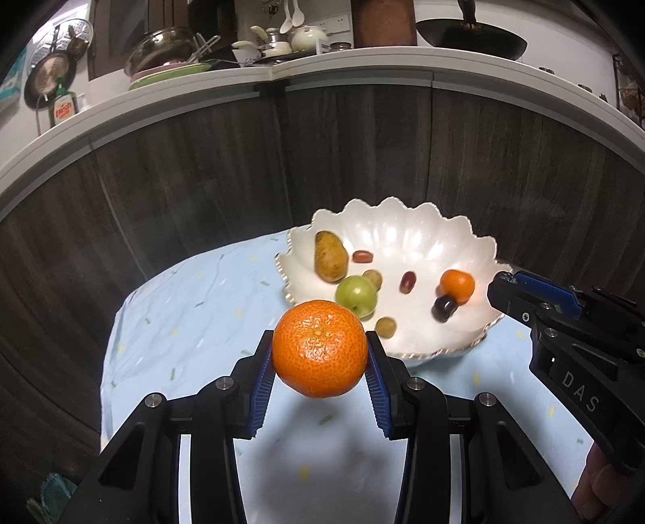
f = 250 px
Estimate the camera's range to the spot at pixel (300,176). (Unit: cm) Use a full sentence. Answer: The estimated depth of the spot at pixel (300,176) from the camera is 61.7 centimetres.
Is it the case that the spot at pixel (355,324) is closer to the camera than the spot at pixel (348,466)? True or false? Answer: true
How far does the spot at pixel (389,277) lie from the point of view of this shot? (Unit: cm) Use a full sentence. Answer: The estimated depth of the spot at pixel (389,277) from the camera is 33.2 centimetres.
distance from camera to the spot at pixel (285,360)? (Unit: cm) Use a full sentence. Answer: The range from the camera to the spot at pixel (285,360) is 9.3 centimetres.
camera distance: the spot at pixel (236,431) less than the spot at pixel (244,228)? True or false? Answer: true
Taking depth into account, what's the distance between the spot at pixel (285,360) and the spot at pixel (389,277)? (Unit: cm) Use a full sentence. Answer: The spot at pixel (285,360) and the spot at pixel (389,277) are 26.4 centimetres apart.
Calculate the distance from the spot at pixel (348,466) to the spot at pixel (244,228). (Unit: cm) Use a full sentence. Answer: Measured in 3D, the distance from the spot at pixel (348,466) to the spot at pixel (244,228) is 55.9 centimetres.
